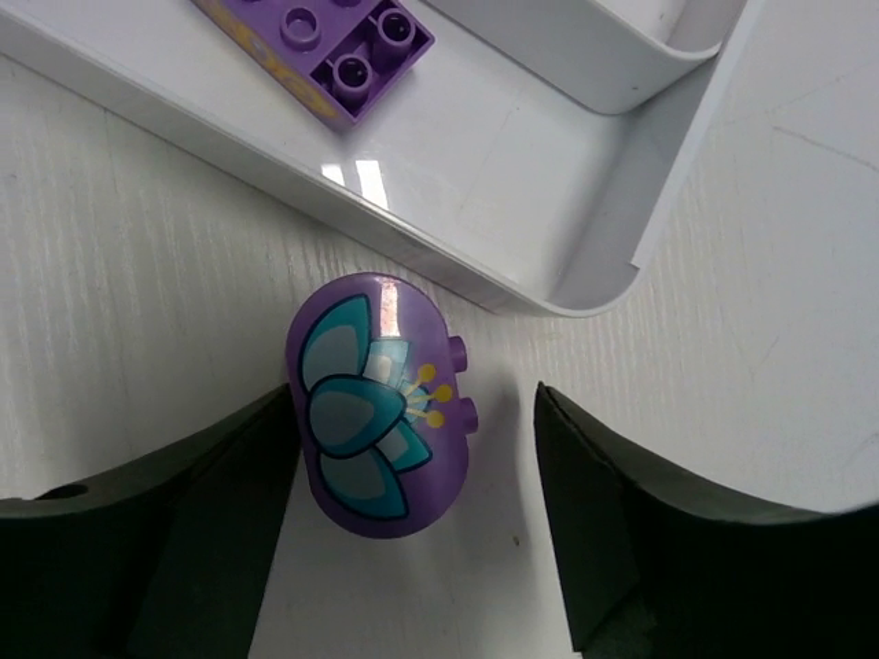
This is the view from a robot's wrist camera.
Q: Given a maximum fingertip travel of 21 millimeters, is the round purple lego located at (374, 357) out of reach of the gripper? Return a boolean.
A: true
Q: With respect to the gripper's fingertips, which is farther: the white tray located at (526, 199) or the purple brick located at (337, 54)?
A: the purple brick
